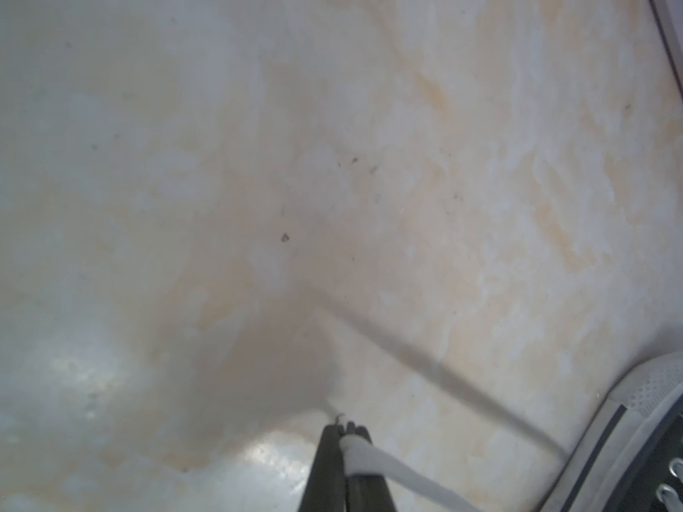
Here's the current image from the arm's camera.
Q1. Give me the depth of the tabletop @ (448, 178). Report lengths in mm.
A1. Approximately 115 mm

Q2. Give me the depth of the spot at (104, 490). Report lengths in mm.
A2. Approximately 76 mm

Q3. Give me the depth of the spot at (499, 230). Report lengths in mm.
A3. Approximately 129 mm

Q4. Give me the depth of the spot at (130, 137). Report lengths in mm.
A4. Approximately 73 mm

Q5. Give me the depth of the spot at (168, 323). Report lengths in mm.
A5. Approximately 80 mm

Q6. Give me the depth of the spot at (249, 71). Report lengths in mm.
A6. Approximately 83 mm

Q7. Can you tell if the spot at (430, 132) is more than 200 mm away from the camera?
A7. Nope

